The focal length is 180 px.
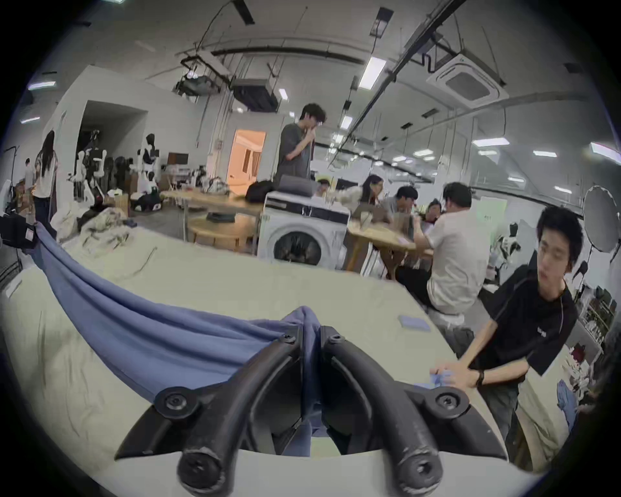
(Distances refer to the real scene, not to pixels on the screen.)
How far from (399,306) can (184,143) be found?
6365 millimetres

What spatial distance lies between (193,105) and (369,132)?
680.9 centimetres

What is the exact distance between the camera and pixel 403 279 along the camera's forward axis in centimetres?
121.8

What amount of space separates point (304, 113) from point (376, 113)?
6897 millimetres

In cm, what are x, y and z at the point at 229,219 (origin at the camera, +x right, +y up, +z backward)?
(-87.1, 31.8, -183.5)

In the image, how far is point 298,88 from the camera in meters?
5.33

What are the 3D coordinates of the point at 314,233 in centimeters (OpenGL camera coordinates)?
(2.8, 10.7, -125.0)

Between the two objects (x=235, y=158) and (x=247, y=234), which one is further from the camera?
(x=235, y=158)

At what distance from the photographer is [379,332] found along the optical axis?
568 mm

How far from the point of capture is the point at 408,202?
182.1 centimetres

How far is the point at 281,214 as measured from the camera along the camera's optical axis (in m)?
1.21

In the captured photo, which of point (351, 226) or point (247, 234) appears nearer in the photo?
point (351, 226)

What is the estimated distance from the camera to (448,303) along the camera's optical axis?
88.1cm

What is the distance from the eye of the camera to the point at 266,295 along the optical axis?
0.64 meters

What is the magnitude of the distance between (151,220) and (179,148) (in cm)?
316.8

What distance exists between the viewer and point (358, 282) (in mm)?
894

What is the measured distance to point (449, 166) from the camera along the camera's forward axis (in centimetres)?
452.5

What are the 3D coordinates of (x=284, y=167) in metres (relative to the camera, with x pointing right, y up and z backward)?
(-0.250, 0.776, -1.634)

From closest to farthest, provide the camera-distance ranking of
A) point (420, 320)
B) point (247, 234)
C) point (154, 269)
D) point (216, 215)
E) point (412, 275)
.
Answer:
point (154, 269), point (420, 320), point (412, 275), point (247, 234), point (216, 215)

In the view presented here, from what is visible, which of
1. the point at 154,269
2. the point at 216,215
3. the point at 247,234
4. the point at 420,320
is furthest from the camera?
the point at 216,215

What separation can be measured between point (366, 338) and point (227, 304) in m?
0.46

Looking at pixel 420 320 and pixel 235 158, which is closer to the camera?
pixel 420 320

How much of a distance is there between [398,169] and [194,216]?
301.75 inches
